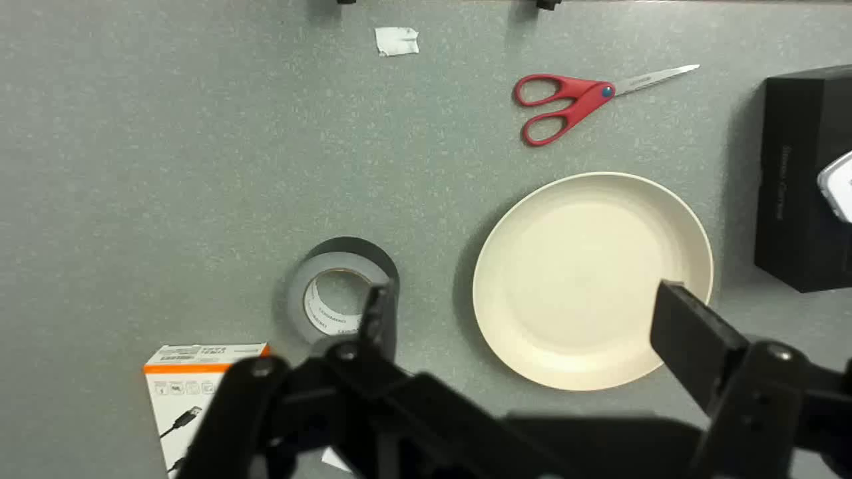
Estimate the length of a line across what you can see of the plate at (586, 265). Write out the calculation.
True size ≈ 25.5 cm
Edges: (518, 374), (661, 185)
Size in the image = √((661 - 518)² + (374 - 185)²) = 237 px
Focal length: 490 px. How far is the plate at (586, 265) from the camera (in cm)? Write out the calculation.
Depth = focal length × true size / size in the image = 490 × 25.5 / 237 = 52.7 cm
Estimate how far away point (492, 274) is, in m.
0.538
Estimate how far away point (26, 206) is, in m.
0.537
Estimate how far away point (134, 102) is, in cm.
49.9
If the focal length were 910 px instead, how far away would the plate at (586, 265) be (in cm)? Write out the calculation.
Depth = focal length × true size / size in the image = 910 × 25.5 / 237 = 97.9 cm
